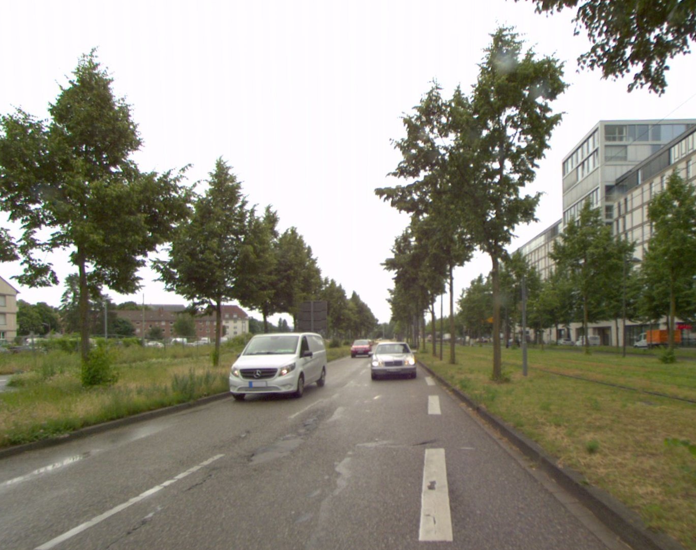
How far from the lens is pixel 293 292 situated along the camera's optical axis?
35.4 metres

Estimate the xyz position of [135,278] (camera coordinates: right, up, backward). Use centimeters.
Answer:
(-705, -24, -1651)

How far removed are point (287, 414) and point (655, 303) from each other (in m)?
43.7

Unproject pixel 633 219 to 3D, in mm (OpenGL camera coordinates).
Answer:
(46488, 8913, -73125)

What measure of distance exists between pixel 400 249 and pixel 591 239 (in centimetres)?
1324

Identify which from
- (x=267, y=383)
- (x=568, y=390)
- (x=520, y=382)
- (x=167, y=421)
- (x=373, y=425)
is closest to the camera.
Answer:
(x=373, y=425)

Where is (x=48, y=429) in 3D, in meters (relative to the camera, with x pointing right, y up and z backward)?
(-4.87, -2.57, -7.79)

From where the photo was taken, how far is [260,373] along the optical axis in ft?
39.7

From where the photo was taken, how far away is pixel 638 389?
1282 cm

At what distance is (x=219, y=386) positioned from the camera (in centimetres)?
1424

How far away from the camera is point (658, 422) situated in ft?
25.5

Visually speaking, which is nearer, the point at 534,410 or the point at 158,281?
the point at 534,410

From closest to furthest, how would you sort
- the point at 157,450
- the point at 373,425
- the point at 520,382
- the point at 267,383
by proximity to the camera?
the point at 157,450 < the point at 373,425 < the point at 267,383 < the point at 520,382

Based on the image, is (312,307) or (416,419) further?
(312,307)

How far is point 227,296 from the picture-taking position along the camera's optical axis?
2456 centimetres

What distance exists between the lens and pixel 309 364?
1373 centimetres

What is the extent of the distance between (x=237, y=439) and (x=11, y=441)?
3218 mm

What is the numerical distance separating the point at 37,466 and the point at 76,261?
438 inches

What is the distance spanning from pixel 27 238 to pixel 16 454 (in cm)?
899

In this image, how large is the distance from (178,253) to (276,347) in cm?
1151

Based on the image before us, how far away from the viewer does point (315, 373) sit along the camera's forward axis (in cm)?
1450

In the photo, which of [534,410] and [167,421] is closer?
[534,410]

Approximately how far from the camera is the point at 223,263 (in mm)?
25673
